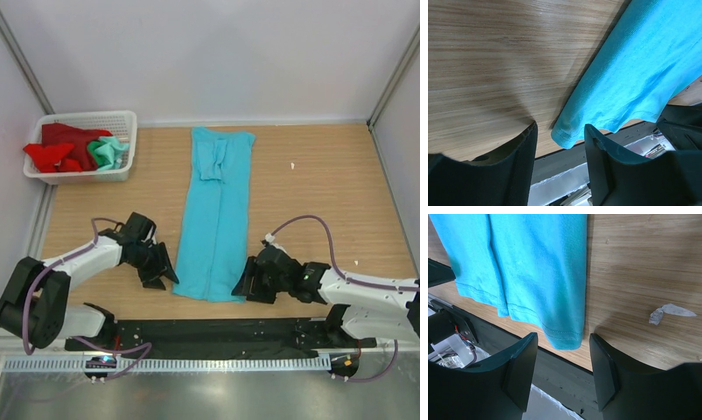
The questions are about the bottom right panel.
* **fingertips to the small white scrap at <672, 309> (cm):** 9
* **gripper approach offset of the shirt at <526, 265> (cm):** 4
